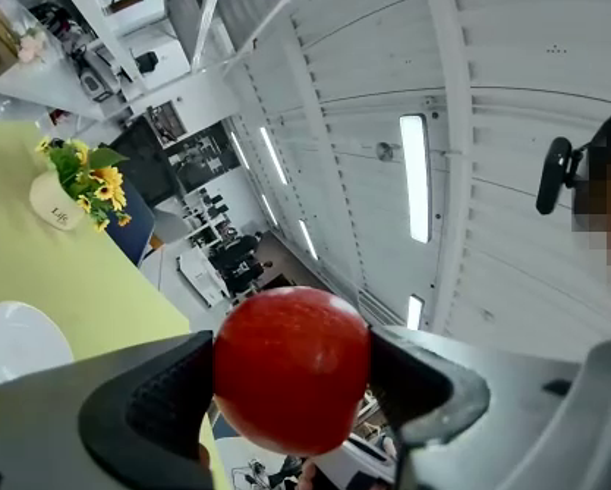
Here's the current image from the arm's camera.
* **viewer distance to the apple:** 0.08 meters
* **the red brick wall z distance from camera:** red brick wall not found
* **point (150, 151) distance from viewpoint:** 0.97 meters
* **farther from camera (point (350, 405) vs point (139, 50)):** point (139, 50)
